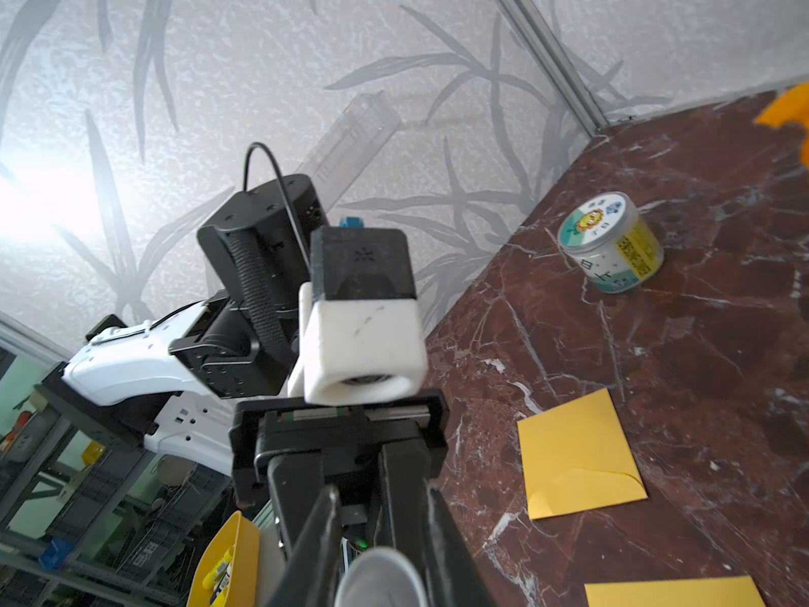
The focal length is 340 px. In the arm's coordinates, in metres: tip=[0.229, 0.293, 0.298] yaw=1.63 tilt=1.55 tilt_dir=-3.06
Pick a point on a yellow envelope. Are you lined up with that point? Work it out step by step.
Yellow envelope: pixel (576, 456)
Spot straight below the gripper: below the picture
Offset right in the picture ≈ -0.011 m
Offset up in the picture ≈ 0.184 m
Picture right, in the arm's axes = (cos(yaw), sin(yaw)) = (cos(1.63), sin(1.63)) = (-0.059, 0.998)
Picture up, in the arm's axes = (-sin(yaw), cos(yaw)) = (-0.998, -0.059)
Move = offset right × picture right + offset up × picture up = -0.011 × (-0.059, 0.998) + 0.184 × (-0.998, -0.059) = (-0.183, -0.022) m
Target = tip + move = (0.229, 0.293) + (-0.183, -0.022) = (0.046, 0.271) m
Length of the move = √((-0.183)² + (-0.022)²) = 0.184 m
Lined up (within 0.02 m)? 0.184 ≥ 0.02, so no
